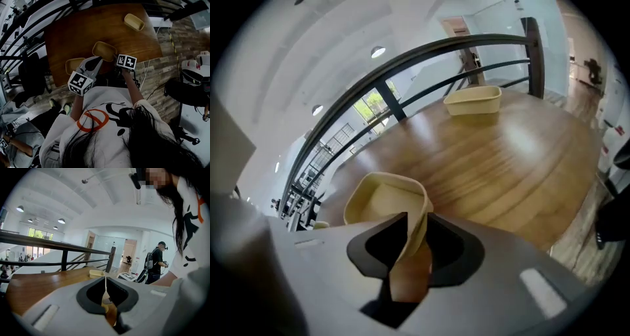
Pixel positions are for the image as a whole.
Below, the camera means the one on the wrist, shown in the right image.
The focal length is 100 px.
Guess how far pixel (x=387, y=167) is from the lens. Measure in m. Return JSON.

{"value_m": 0.275}

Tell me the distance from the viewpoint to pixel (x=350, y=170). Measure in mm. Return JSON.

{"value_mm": 409}

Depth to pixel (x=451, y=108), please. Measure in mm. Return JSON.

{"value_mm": 268}

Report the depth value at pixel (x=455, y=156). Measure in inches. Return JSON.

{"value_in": 7.3}

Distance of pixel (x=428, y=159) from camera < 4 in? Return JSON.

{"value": false}

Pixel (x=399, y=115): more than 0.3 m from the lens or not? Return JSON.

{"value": true}

